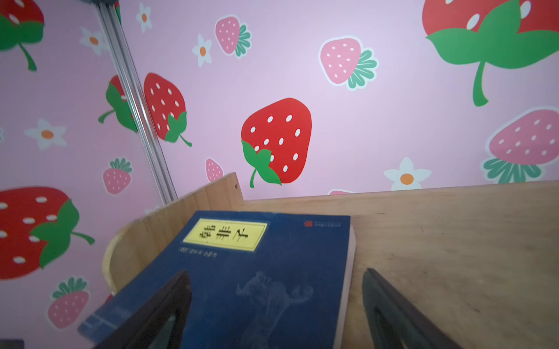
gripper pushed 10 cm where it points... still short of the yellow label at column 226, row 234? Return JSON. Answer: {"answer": false}
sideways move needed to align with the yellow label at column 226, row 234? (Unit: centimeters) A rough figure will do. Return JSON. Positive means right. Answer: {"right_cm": -5}
